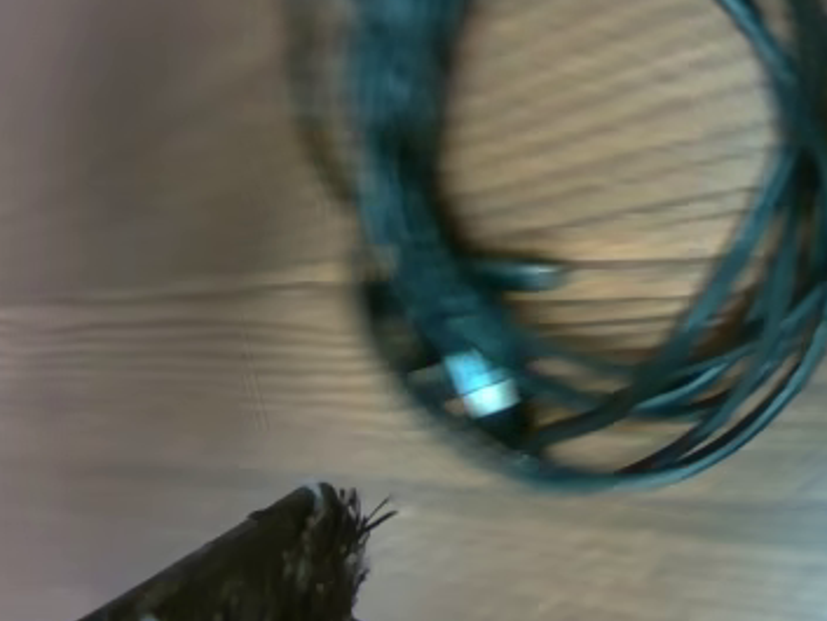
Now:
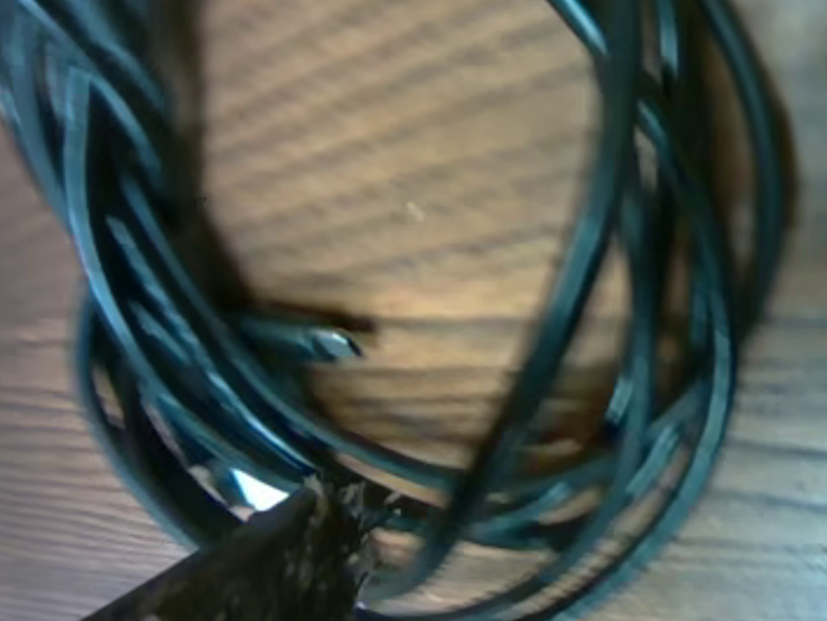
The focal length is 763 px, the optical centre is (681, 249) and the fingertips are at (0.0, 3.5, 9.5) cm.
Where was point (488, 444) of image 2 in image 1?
[652, 348]
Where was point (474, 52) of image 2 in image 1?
[668, 74]
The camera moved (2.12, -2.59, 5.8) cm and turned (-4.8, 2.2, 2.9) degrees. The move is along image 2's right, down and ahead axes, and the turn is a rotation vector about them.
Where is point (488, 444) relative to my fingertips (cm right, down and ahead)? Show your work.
Same point in image 1: (652, 348)
Lens distortion: small
With the camera's turn undone = (652, 348) rotated by (4.8, -2.2, -2.9) degrees = (626, 286)
Disparity in y = 286 - 444 = -158 px
Pixels from centre = 286 - 249 = 37 px
Depth = (focal length * move down - pixels from centre * move ahead) / disparity = (763 * (-2.59) - 37 * 5.8) / (-158) = (-1976.17 - 214.6) / (-158) = -2190.77 / (-158) = 13.9 cm
Right of the camera = (x - centre x) * depth / focal length = (488 - 681) * 13.9 / 763 = -3.5 cm
Down from the camera = (y - centre y) * depth / focal length = (444 - 249) * 13.9 / 763 = 3.6 cm
From the fingertips = (right, down, depth) - fingertips = (-3.5, 3.6, 13.9) - (0.0, 3.5, 9.5) = (-3.5, 0.1, 4.4) cm
Between the fingers? no
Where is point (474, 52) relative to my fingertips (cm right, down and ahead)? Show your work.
Same point in image 1: (668, 74)
Lens distortion: small
With the camera's turn undone = (668, 74) rotated by (4.8, -2.2, -2.9) degrees = (627, 7)
Disparity in x = 627 - 474 = 153 px
Pixels from centre = 627 - 681 = -54 px
Depth = (focal length * move right - pixels from centre * move ahead) / disparity = (763 * 2.12 - (-54) * 5.8) / 153 = (1617.56 - (-313.2)) / 153 = 1930.76 / 153 = 12.6 cm
Right of the camera = (x - centre x) * depth / focal length = (474 - 681) * 12.6 / 763 = -3.4 cm
Down from the camera = (y - centre y) * depth / focal length = (52 - 249) * 12.6 / 763 = -3.3 cm
From the fingertips = (right, down, depth) - fingertips = (-3.4, -3.3, 12.6) - (0.0, 3.5, 9.5) = (-3.4, -6.8, 3.1) cm
Between the fingers? no
